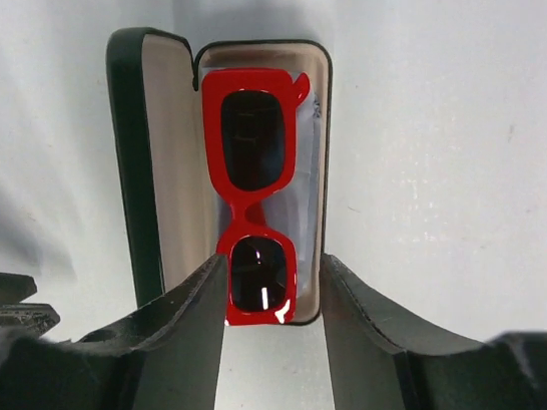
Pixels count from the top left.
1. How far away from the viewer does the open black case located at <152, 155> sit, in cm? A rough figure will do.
15
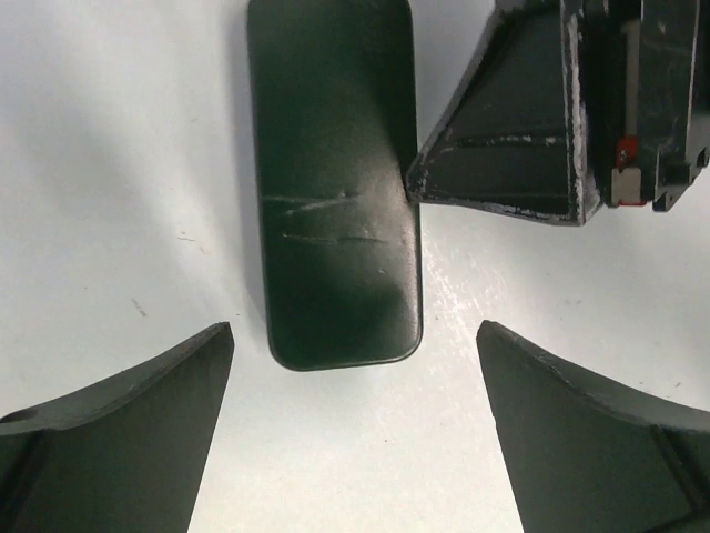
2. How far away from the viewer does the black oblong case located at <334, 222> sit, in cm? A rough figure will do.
18
